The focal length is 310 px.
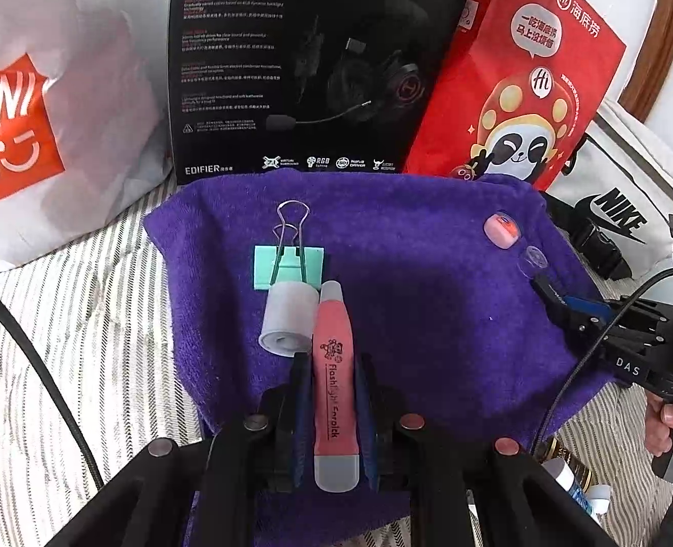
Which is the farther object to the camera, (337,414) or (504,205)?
(504,205)

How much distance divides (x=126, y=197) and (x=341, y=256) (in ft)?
0.565

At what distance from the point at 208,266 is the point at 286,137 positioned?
0.419 ft

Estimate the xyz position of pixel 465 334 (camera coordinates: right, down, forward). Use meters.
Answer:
(0.088, 0.041, 0.197)

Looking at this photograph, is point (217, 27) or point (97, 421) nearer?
point (97, 421)

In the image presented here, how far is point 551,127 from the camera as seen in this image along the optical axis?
252 mm

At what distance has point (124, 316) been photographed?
159 mm

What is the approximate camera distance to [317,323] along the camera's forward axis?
12.5 centimetres

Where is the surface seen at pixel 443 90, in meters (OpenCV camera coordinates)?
(0.089, -0.153, 0.217)

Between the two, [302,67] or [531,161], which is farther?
[531,161]

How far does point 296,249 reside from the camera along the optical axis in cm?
18.1

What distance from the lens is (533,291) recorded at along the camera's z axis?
24.1 cm

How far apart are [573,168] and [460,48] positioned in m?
0.257

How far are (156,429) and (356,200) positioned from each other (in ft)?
0.659

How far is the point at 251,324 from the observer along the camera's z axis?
0.169 metres

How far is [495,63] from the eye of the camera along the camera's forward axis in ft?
0.630

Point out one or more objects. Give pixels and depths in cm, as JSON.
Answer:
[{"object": "purple towel", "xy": [413, 286], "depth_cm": 21.2}, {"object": "white cap", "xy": [288, 319], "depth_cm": 14.7}, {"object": "pink flashlight earpick", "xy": [334, 387], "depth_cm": 11.0}, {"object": "green binder clip", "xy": [289, 268], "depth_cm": 18.2}]

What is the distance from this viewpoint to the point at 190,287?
0.142 metres
